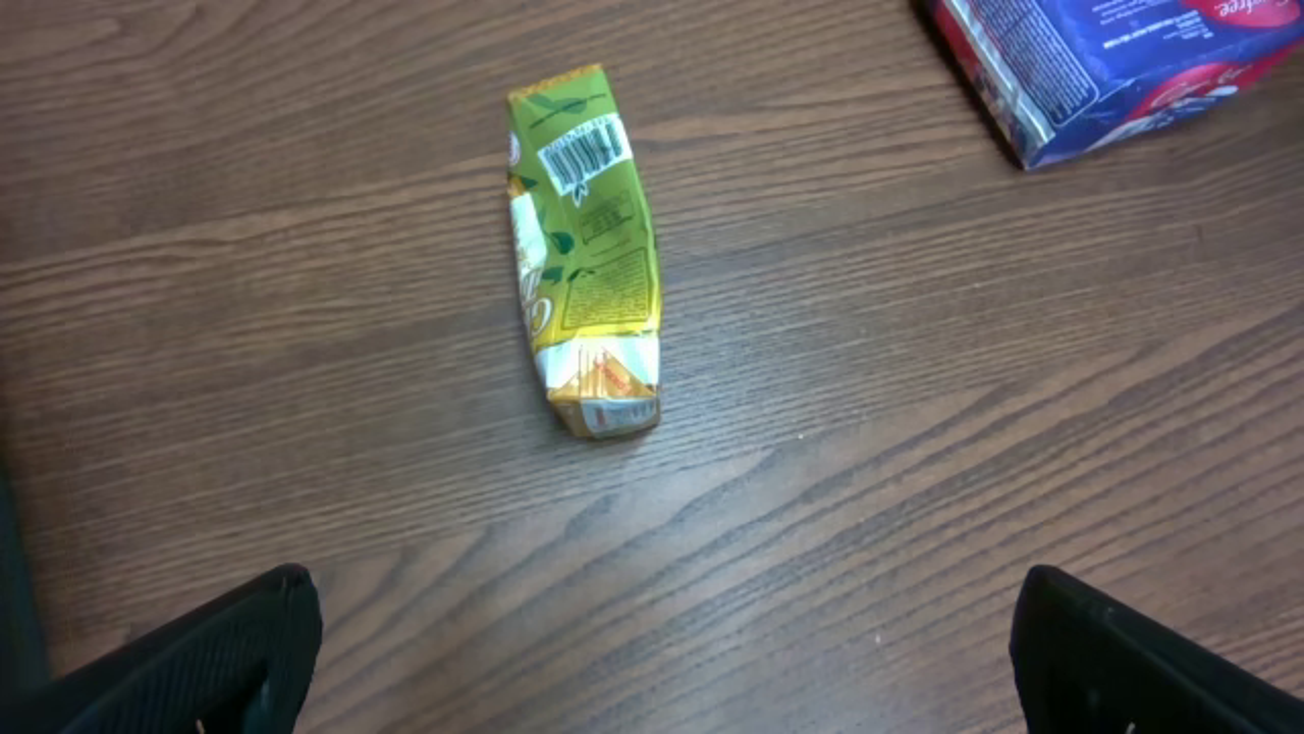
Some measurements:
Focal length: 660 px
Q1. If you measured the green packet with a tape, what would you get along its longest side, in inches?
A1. It's about 5.3 in long.

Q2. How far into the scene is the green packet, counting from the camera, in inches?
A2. 9.4 in or so.

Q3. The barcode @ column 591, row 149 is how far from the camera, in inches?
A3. 9.4 in from the camera.

